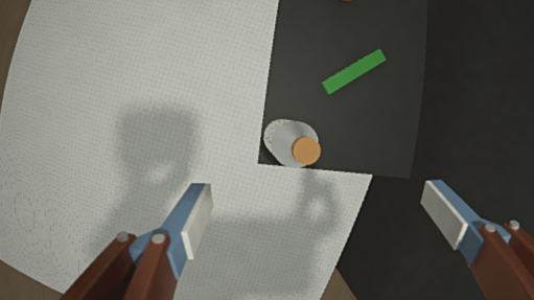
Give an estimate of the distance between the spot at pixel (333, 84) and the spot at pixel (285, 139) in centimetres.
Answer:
20.1
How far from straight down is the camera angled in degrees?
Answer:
10
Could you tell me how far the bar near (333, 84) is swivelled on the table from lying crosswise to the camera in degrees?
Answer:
33
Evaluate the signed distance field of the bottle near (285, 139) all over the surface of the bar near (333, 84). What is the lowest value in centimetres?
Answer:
8.2
